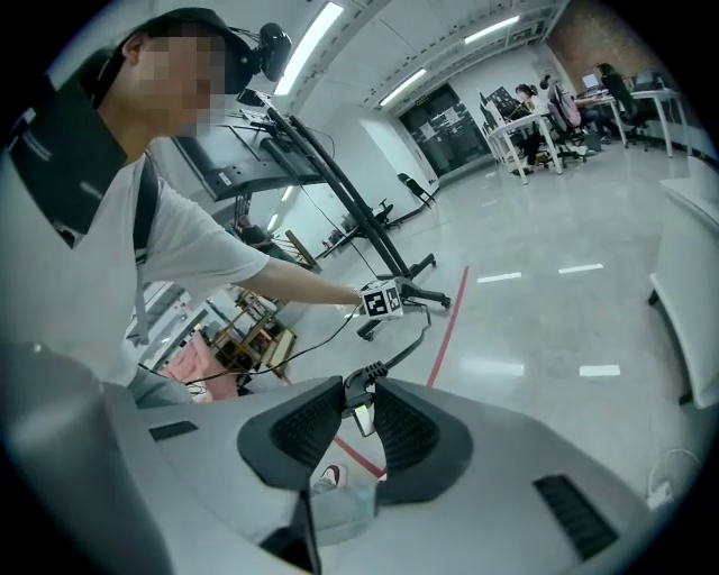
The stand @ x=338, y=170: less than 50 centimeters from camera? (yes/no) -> No.
